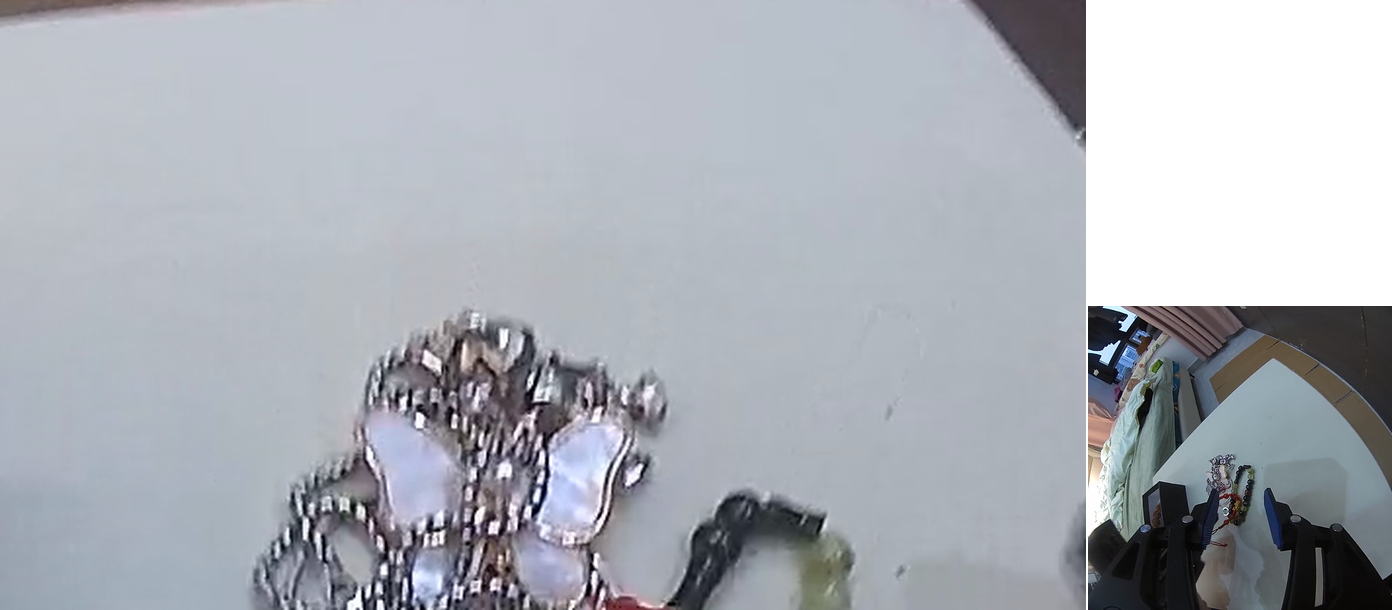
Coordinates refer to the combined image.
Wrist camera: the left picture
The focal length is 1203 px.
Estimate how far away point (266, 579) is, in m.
0.163
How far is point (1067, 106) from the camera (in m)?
0.717
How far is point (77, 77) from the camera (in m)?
0.204
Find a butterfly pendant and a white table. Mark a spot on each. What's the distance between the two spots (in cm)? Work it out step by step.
Butterfly pendant: pixel (482, 513), depth ~ 17.7 cm
White table: pixel (186, 269), depth ~ 18.8 cm
Difference across the image ~ 6.6 cm
Depth difference = 18.8 - 17.7 = 1.1 cm
Straight-line distance = sqrt(difference across the image**2 + depth difference**2) = sqrt(6.6**2 + 1.1**2) = 6.7 cm
